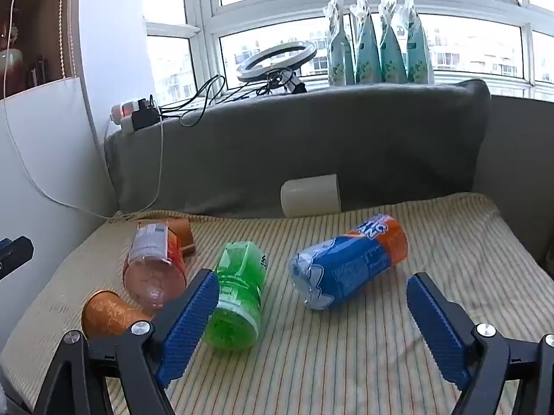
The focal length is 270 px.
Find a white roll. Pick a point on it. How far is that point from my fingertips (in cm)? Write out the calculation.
Where the fingertips would meet: pixel (312, 277), depth ≈ 12.9 cm
White roll: pixel (315, 195), depth ≈ 44.5 cm
Forward = object depth - fingertip depth = 44.5 - 12.9 = 31.6 cm
Right of the fingertips ≈ 0.6 cm
Down from the fingertips ≈ -5.0 cm
Total distance = √(forward² + right² + down²) = √(31.6² + 0.6² + (-5.0)²) = 32.0 cm
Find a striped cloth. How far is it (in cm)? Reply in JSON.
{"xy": [339, 399], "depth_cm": 17.7}
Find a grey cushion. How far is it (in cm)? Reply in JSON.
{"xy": [395, 144], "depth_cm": 44.4}
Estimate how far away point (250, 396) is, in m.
0.185
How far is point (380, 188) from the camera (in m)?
0.482
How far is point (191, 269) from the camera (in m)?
0.362
